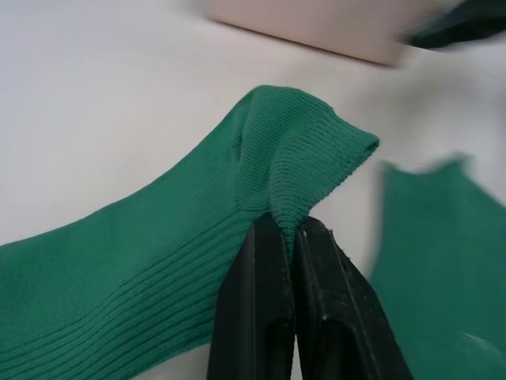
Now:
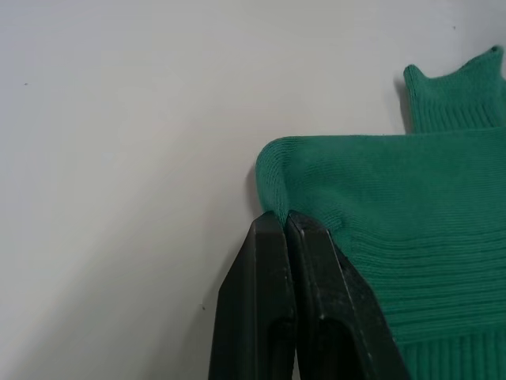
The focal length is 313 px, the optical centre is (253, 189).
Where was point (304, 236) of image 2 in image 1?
on the gripper
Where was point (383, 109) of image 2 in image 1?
[369, 182]
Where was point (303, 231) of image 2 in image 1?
on the gripper
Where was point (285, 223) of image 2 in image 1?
on the gripper
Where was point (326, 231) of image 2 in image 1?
on the gripper
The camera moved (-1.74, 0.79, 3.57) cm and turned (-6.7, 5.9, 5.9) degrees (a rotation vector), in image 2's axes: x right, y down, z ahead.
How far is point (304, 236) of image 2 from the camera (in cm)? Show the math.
Match in image 1: it moves with the camera, so can't triangulate
Depth ~ 7.3 cm
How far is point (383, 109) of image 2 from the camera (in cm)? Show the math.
Match in image 1: (369, 182)
Lens distortion: small
Without the rotation = (369, 182) rotated by (6.7, -5.9, -5.9) degrees = (332, 136)
Parallax in x = 332 - 383 = -51 px
Pixels from centre = 332 - 253 = 79 px
Depth = (focal length * move right - pixels from centre * move ahead) / parallax = (313 * (-1.74) - 79 * 3.57) / (-51) = (-544.62 - 282.03) / (-51) = -826.65 / (-51) = 16.2 cm
